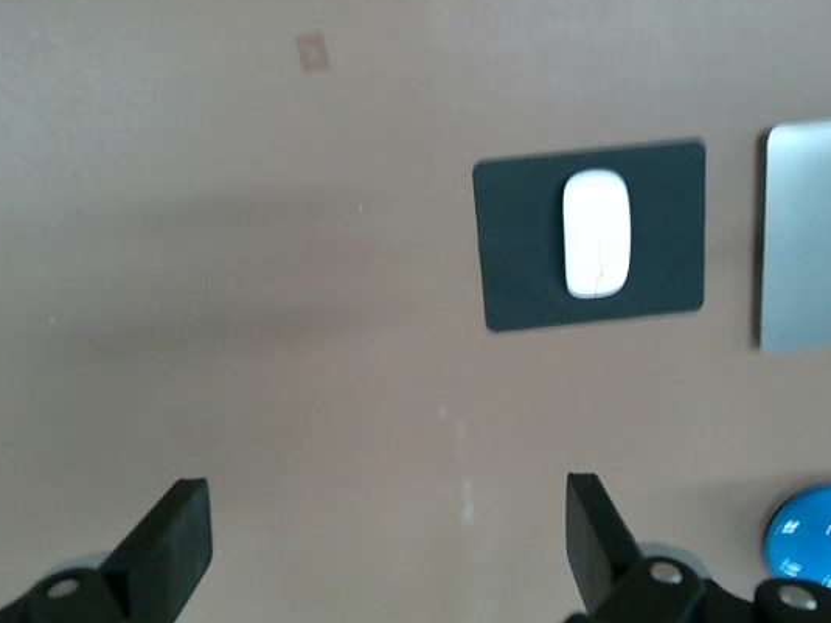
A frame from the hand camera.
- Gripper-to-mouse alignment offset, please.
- About 6.2 inches right and 2.0 inches up.
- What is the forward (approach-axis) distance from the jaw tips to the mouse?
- I'd say 14.8 inches.
